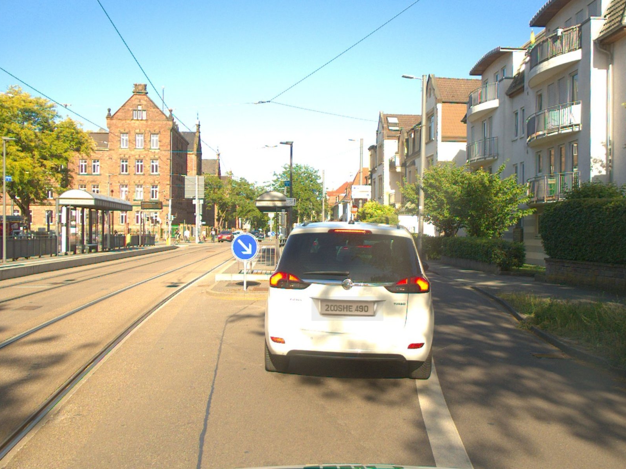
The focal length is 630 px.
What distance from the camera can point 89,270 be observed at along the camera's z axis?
24.8 m

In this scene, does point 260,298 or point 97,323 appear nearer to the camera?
point 97,323

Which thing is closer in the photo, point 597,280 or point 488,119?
point 597,280

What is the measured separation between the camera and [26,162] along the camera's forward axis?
51.5 m

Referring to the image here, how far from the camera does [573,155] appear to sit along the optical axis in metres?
26.7

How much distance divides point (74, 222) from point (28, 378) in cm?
2816

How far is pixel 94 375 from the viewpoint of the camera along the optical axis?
6772 millimetres

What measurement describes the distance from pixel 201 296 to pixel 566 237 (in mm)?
10249

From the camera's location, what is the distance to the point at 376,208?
195ft

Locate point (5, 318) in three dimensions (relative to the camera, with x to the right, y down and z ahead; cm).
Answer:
(-539, 141, 1114)

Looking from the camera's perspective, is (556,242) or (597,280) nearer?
(597,280)

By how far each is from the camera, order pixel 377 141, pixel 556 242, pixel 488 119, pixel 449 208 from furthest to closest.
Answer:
pixel 377 141 > pixel 488 119 > pixel 449 208 > pixel 556 242

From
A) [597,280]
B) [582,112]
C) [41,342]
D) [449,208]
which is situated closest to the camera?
[41,342]

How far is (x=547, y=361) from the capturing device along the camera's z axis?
25.9 ft

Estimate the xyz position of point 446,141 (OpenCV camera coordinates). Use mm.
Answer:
(10549, -7023, 49696)

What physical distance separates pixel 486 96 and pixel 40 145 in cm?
3833

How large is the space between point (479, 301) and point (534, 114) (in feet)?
59.9

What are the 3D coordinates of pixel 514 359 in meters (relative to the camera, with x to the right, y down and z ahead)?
(2.57, 1.52, 8.01)

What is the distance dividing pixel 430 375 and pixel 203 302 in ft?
25.6

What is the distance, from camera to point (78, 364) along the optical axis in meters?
7.41

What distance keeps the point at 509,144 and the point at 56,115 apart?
4020 centimetres

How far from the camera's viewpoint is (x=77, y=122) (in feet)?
184

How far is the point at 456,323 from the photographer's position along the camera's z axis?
1119cm
